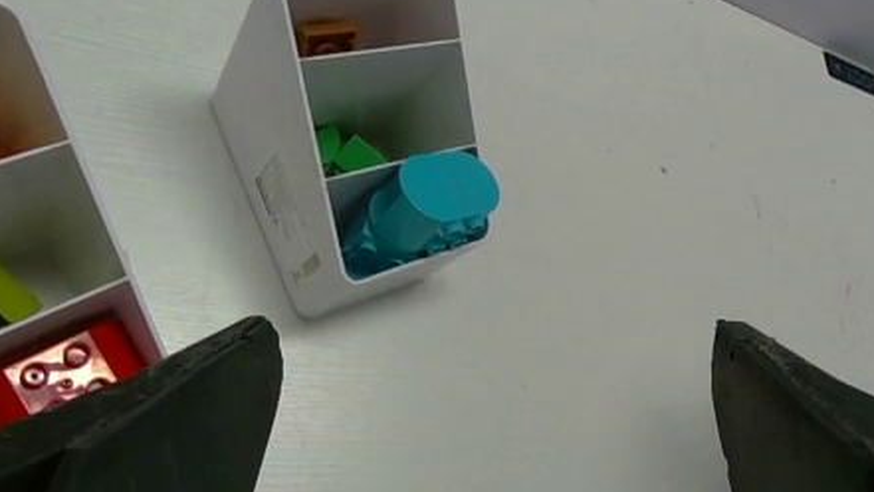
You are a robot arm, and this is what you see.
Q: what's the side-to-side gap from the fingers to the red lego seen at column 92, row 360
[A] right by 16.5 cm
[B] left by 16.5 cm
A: [B]
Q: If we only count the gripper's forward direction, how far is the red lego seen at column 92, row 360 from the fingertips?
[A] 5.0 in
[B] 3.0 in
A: [B]
